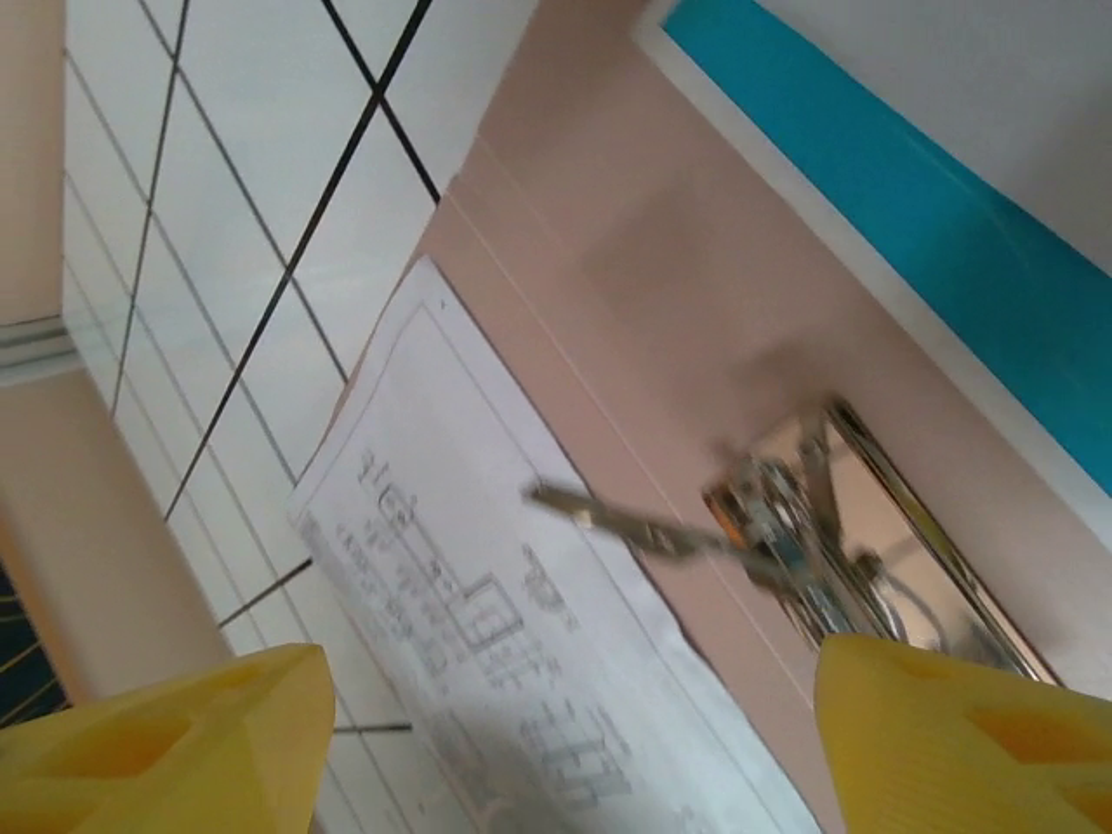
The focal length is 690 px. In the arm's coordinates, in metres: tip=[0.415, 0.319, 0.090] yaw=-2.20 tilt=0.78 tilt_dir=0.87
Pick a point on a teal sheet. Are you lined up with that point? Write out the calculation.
Teal sheet: pixel (906, 216)
Spot straight below the gripper: (819, 483)
Gap right in the picture ≈ 0.009 m
Gap up in the picture ≈ 0.054 m
Picture right, in the arm's axes = (cos(yaw), sin(yaw)) = (cos(-2.20), sin(-2.20)) = (-0.589, -0.808)
Picture up, in the arm's axes = (-sin(yaw), cos(yaw)) = (0.808, -0.589)
Move = gap right * picture right + gap up * picture up = 0.009 * (-0.589, -0.808) + 0.054 * (0.808, -0.589) = (0.038, -0.039) m
Target = tip + move = (0.415, 0.319) + (0.038, -0.039) = (0.453, 0.280) m
Distance to move = sqrt(0.038^2 + (-0.039)^2) = 0.054 m
Lined up (within 0.02 m)? 0.054 >= 0.02, so no
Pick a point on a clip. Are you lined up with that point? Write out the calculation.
Clip: pixel (834, 546)
Spot straight below the gripper: (819, 483)
Gap right in the picture ≈ 0.006 m
Gap up in the picture ≈ -0.013 m
Picture right, in the arm's axes = (cos(yaw), sin(yaw)) = (cos(-2.20), sin(-2.20)) = (-0.589, -0.808)
Picture up, in the arm's axes = (-sin(yaw), cos(yaw)) = (0.808, -0.589)
Move = gap right * picture right + gap up * picture up = 0.006 * (-0.589, -0.808) + (-0.013) * (0.808, -0.589) = (-0.014, 0.003) m
Target = tip + move = (0.415, 0.319) + (-0.014, 0.003) = (0.401, 0.322) m
Distance to move = sqrt((-0.014)^2 + 0.003^2) = 0.014 m
Lined up (within 0.02 m)? 0.014 < 0.02, so yes
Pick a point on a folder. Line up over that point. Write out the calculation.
Folder: pixel (939, 191)
Spot straight below the gripper: (819, 483)
Gap right in the picture ≈ 0.013 m
Gap up in the picture ≈ 0.058 m
Picture right, in the arm's axes = (cos(yaw), sin(yaw)) = (cos(-2.20), sin(-2.20)) = (-0.589, -0.808)
Picture up, in the arm's axes = (-sin(yaw), cos(yaw)) = (0.808, -0.589)
Move = gap right * picture right + gap up * picture up = 0.013 * (-0.589, -0.808) + 0.058 * (0.808, -0.589) = (0.039, -0.045) m
Target = tip + move = (0.415, 0.319) + (0.039, -0.045) = (0.454, 0.274) m
Distance to move = sqrt(0.039^2 + (-0.045)^2) = 0.060 m
Lined up before the move (within 0.02 m)? 0.060 >= 0.02, so no
